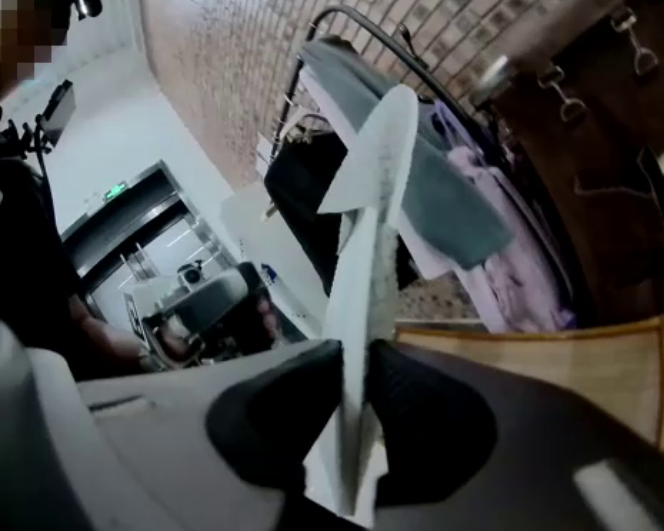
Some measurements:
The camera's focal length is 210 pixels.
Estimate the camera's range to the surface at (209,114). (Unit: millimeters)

approximately 1687mm

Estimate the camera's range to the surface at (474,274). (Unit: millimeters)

approximately 475mm

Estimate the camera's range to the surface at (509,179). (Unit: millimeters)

approximately 332mm

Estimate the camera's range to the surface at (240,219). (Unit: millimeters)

approximately 1789mm

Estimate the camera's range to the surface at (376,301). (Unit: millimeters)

approximately 110mm

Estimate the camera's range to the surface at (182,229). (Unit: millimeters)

approximately 2515mm

